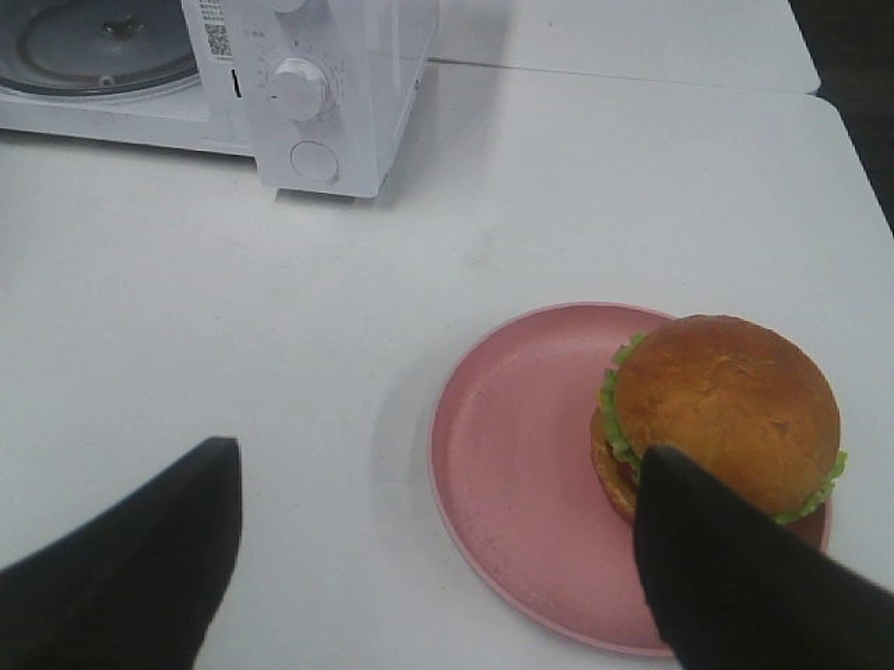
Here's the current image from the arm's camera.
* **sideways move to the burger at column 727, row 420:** right 12.8 centimeters
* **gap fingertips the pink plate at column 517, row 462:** 28.4 centimeters
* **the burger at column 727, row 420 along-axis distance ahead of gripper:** 17.0 centimeters
